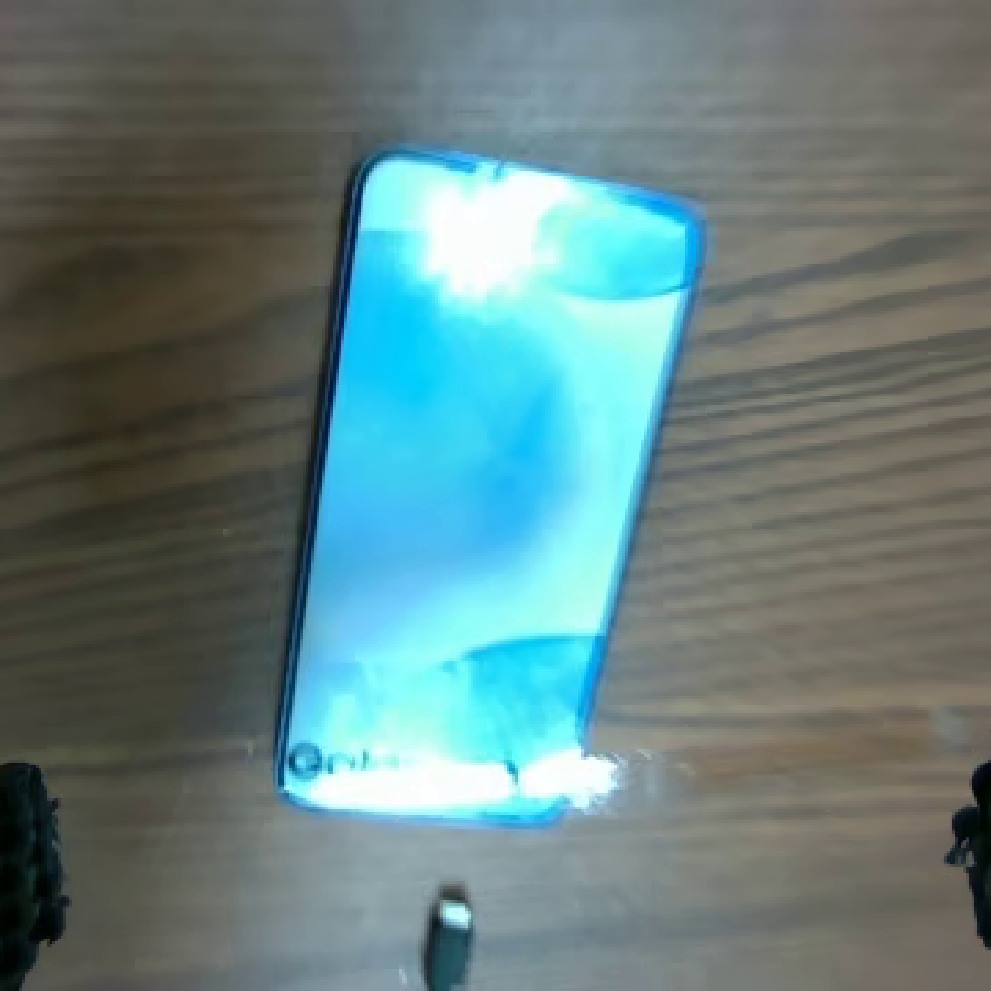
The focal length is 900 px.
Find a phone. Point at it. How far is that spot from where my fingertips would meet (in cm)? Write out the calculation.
Where the fingertips would meet: at (481, 813), depth ≈ 9.5 cm
Phone: at (521, 265), depth ≈ 18.7 cm
Ahead = object depth − fingertip depth = 18.7 − 9.5 = 9.2 cm
Right of the fingertips ≈ 0.8 cm
Down from the fingertips ≈ -8.2 cm
Straight-line distance = √(ahead² + right² + down²) = √(9.2² + 0.8² + (-8.2)²) = 12.3 cm
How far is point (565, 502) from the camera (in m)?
0.205
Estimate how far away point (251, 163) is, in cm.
18.2
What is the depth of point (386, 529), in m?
0.201
